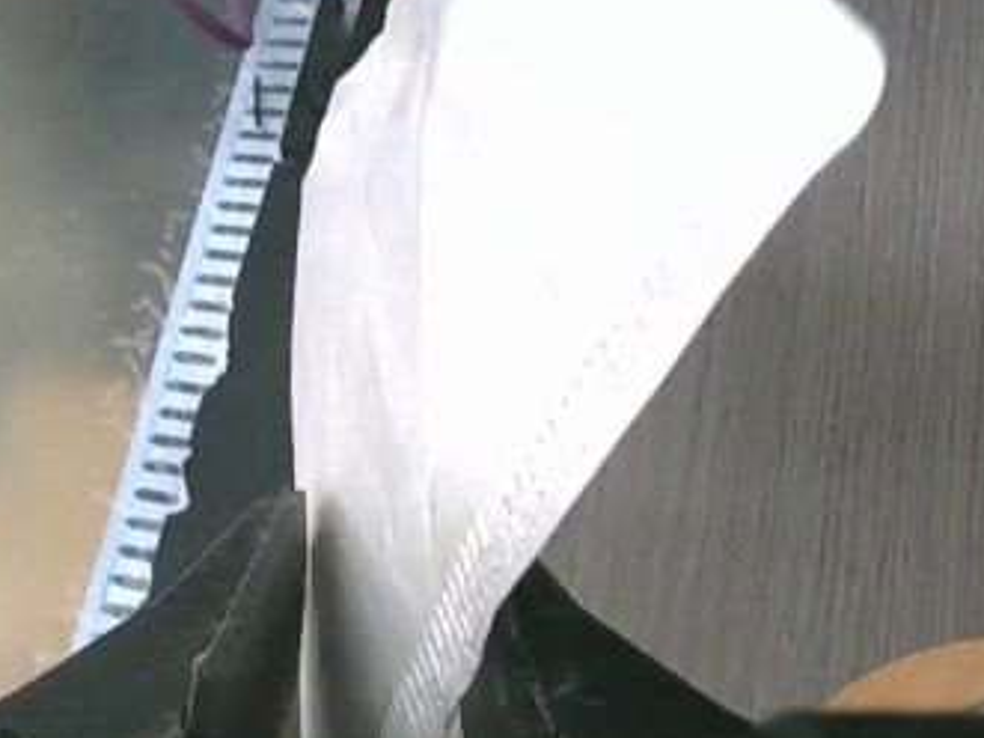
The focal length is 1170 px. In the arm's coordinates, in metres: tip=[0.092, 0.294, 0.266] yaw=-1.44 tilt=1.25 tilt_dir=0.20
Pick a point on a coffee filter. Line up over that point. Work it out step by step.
Coffee filter: at (560, 248)
Where the gripper would land: (375, 535)
Gap right in the picture ≈ 0.028 m
Gap up in the picture ≈ 0.018 m
Picture right, in the arm's axes = (cos(yaw), sin(yaw)) = (cos(-1.44), sin(-1.44)) = (0.130, -0.991)
Picture up, in the arm's axes = (-sin(yaw), cos(yaw)) = (0.991, 0.130)
Move = gap right * picture right + gap up * picture up = 0.028 * (0.130, -0.991) + 0.018 * (0.991, 0.130) = (0.021, -0.025) m
New position = tip + move = (0.092, 0.294) + (0.021, -0.025) = (0.113, 0.269) m
Length of the move = sqrt(0.021^2 + (-0.025)^2) = 0.033 m
Lined up already (within 0.02 m)? 0.033 >= 0.02, so no
